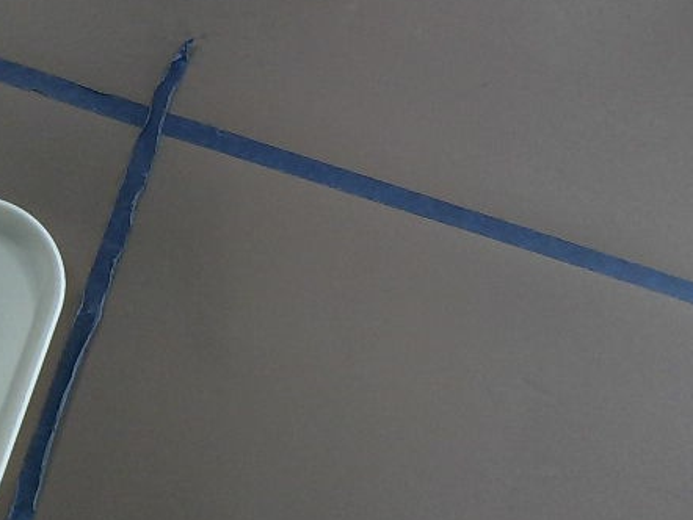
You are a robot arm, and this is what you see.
the surface at 298,130 distance from viewpoint - 31.7 cm
the surface at 386,19 distance from the surface at 298,130 - 6.9 cm
the surface at 377,97 depth - 32.9 cm
measured depth of the surface at 386,19 - 33.7 cm
the surface at 217,209 distance to camera - 30.3 cm
depth reading for the surface at 676,328 - 33.8 cm
camera depth of the surface at 38,86 - 29.7 cm
